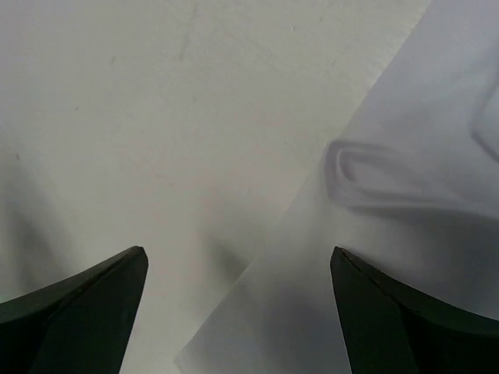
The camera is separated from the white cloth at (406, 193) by 148 millimetres.
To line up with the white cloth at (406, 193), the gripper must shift right.
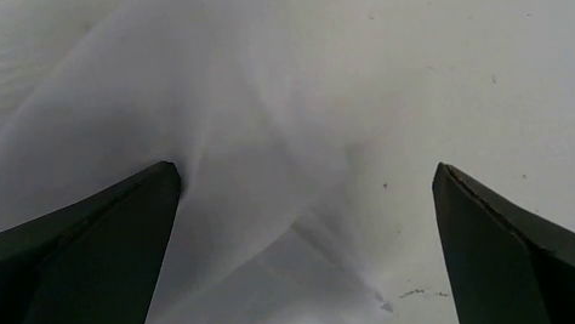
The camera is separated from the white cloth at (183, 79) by 153 millimetres.
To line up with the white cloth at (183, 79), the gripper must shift left.
